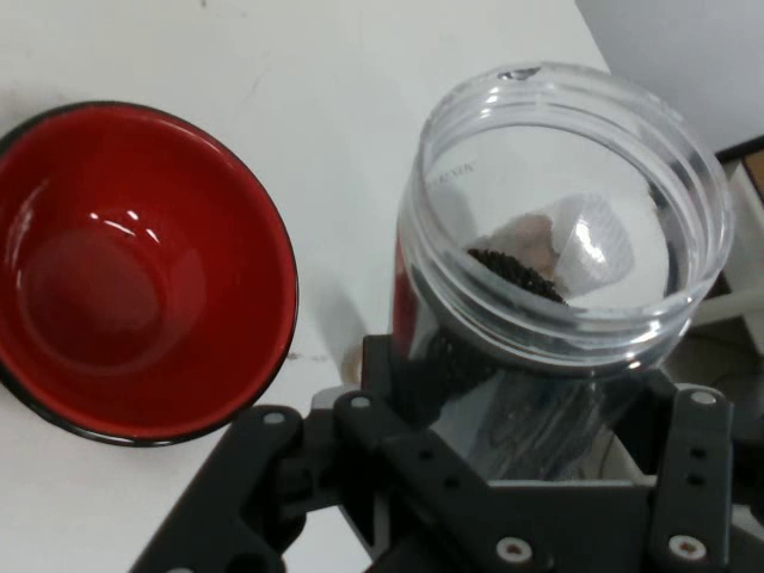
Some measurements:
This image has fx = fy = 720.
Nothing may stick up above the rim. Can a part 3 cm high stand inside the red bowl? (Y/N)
Y
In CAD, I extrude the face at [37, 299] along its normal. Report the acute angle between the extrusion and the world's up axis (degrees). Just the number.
6
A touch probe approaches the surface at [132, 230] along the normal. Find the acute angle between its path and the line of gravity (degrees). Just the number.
25
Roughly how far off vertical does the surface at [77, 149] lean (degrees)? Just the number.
28
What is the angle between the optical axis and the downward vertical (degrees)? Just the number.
44
